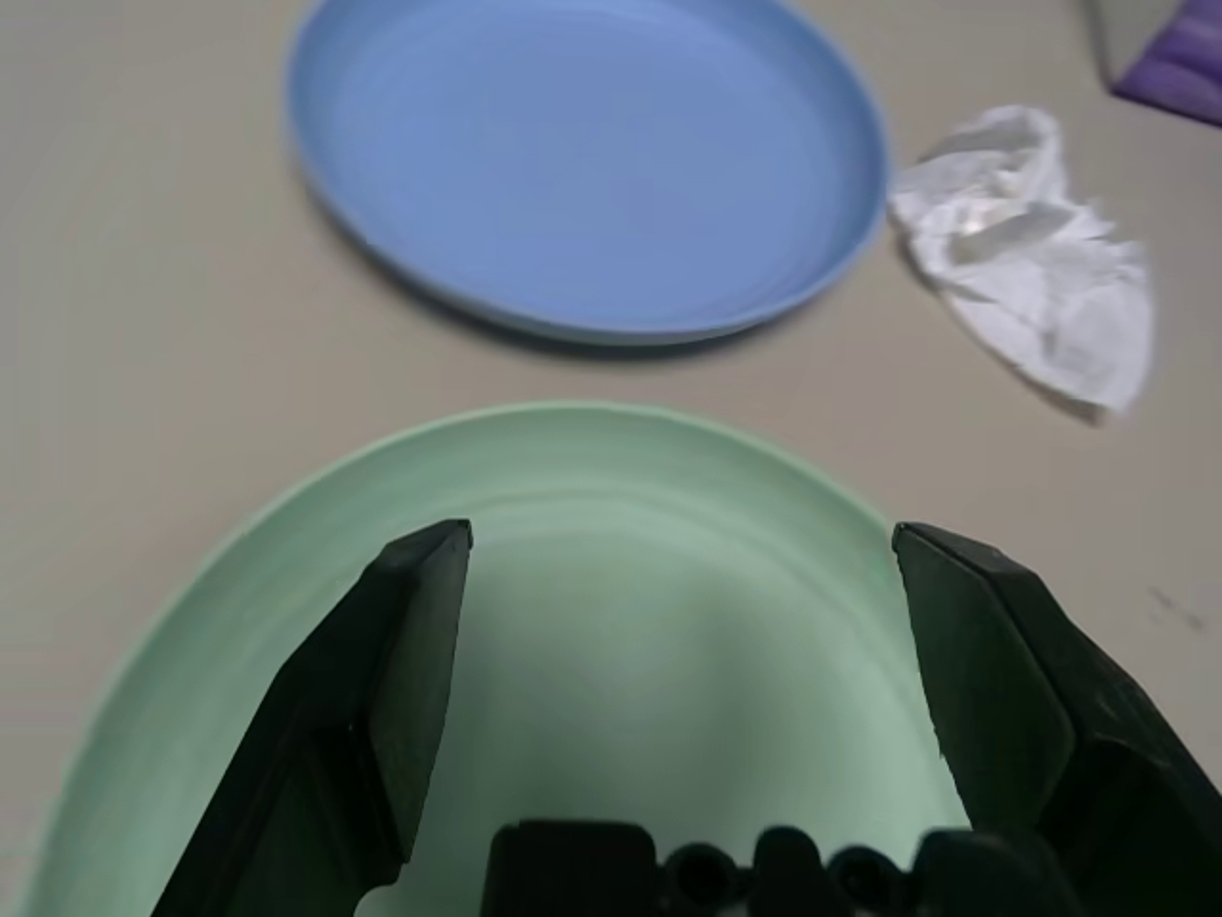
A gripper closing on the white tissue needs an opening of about 6.2 cm.
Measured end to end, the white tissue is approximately 11.6 cm.
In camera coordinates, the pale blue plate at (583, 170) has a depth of 25.5 cm.
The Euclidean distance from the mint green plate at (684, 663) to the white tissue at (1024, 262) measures 18.1 cm.
